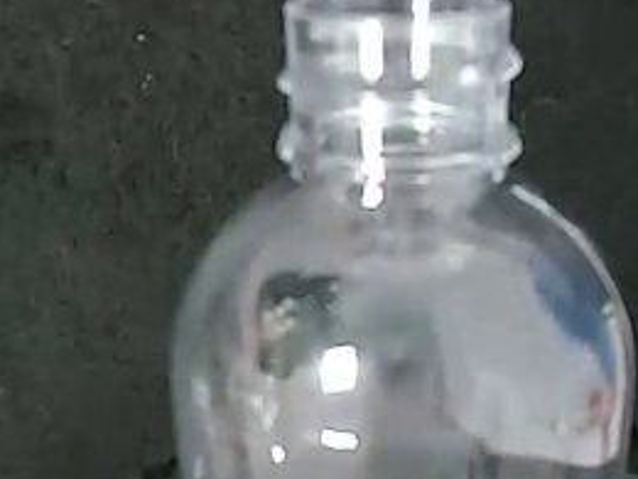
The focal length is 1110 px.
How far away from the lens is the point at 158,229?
0.182m

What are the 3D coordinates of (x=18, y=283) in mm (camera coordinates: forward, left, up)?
(185, 47, -7)

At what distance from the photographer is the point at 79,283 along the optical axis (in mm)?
185

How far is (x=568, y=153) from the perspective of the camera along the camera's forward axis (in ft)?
0.588

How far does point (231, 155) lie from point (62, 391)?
0.049 m

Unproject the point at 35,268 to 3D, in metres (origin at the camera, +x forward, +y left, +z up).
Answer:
(0.184, 0.045, -0.005)

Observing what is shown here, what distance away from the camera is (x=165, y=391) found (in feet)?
0.623

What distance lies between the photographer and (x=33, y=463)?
0.633 ft

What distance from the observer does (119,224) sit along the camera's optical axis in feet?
0.597

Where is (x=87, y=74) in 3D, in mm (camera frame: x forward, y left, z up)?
(176, 35, 25)

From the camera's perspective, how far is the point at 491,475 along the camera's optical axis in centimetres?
10.6

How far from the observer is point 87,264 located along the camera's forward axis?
18.4 cm

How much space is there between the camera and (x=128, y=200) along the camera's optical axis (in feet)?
0.594
